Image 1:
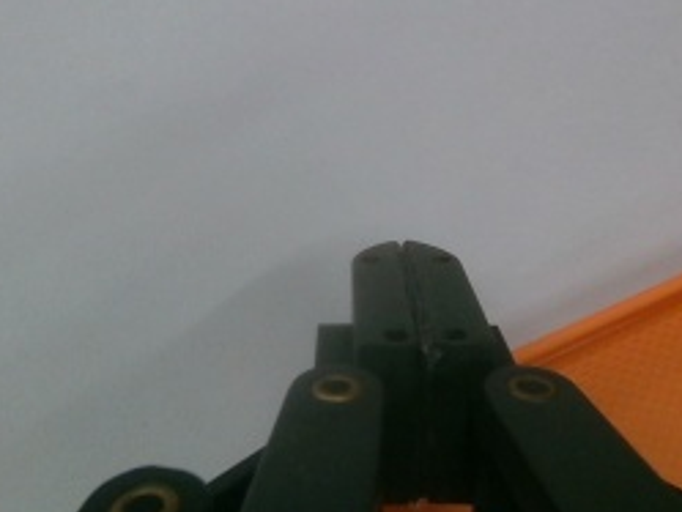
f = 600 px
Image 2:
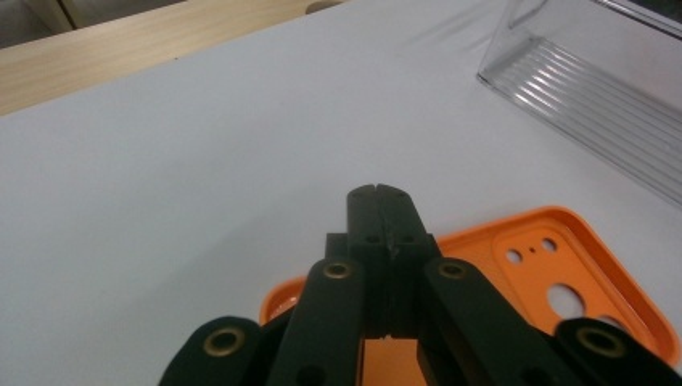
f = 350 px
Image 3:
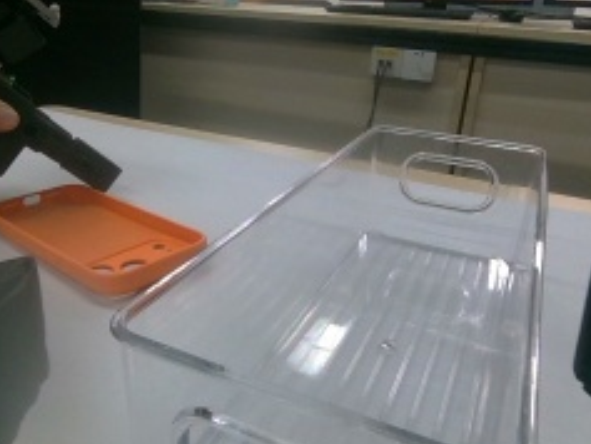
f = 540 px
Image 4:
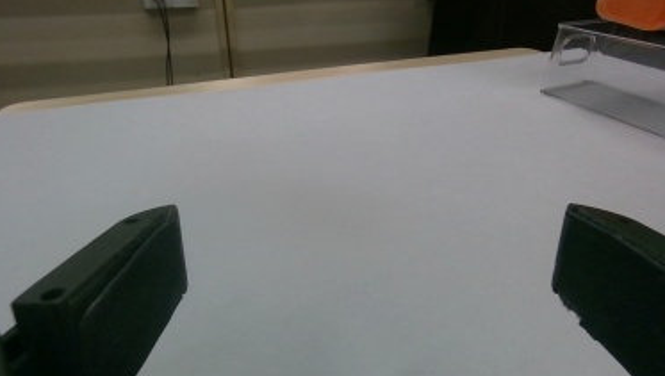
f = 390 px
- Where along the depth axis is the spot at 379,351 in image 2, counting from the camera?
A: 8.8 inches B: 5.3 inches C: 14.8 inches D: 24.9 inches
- B
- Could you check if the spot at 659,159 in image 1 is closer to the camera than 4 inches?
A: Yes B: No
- B
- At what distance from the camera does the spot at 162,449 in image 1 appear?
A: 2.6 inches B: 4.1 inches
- B
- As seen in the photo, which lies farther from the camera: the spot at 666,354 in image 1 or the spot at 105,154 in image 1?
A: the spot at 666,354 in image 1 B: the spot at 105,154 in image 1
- B
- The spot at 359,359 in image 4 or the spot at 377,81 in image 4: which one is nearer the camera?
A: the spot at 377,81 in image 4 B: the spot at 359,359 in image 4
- B
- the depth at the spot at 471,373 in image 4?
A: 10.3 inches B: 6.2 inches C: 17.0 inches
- B
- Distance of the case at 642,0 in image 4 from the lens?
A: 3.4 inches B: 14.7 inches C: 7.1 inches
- B
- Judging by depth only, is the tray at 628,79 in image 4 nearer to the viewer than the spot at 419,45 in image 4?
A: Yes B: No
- A
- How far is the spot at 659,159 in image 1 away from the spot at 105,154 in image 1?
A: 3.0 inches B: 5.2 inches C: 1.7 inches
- B
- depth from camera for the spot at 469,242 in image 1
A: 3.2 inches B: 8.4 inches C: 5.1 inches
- C
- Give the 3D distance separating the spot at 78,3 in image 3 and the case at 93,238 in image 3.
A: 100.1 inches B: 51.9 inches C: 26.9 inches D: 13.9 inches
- B
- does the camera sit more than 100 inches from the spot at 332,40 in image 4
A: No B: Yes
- A
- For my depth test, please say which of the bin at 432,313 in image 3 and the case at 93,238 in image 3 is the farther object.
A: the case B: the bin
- A
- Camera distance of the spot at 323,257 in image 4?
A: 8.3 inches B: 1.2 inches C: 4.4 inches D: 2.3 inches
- A
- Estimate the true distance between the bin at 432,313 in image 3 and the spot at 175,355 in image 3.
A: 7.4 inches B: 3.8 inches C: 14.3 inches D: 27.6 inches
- A
